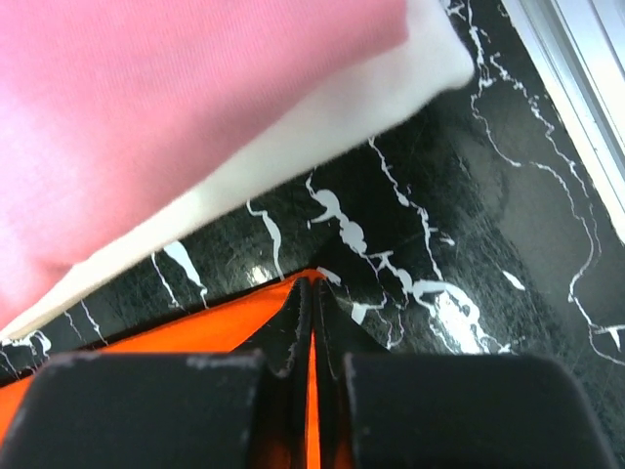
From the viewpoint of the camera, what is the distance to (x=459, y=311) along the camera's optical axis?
0.482 feet

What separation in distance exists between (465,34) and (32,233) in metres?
0.133

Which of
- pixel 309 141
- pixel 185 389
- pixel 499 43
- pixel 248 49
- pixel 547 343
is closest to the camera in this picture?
pixel 185 389

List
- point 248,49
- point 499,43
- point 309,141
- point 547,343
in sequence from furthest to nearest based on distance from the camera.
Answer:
point 547,343 > point 499,43 > point 309,141 > point 248,49

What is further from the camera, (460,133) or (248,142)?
(460,133)

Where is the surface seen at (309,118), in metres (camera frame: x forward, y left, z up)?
(0.091, 0.002, 0.029)

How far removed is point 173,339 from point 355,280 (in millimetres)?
86

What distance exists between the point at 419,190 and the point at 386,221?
0.65 inches

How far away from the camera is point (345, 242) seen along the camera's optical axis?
148 millimetres

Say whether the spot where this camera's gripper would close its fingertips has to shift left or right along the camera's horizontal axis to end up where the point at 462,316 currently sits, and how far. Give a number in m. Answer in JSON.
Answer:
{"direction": "right", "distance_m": 0.058}

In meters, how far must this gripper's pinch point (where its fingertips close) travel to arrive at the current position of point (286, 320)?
0.048

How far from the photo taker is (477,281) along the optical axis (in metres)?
0.142

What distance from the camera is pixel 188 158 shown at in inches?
3.02

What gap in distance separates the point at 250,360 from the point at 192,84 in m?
0.057

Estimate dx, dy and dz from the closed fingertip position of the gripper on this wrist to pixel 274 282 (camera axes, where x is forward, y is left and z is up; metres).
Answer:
(0.010, 0.015, 0.001)

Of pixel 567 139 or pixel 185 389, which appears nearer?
pixel 185 389

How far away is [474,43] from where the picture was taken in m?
0.121

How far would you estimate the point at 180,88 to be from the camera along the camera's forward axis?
71 mm

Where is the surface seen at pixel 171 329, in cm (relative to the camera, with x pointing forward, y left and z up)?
(17.1, 6.5, -4.1)

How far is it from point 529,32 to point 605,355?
118mm

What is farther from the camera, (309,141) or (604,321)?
(604,321)

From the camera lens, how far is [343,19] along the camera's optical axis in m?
0.066

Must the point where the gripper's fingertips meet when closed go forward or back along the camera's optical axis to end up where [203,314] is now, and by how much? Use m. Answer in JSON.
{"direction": "forward", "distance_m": 0.019}

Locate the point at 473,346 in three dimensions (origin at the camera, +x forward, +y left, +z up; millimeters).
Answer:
(150, -62, -42)

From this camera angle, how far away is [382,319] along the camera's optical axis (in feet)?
0.506

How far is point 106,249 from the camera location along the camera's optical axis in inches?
4.52
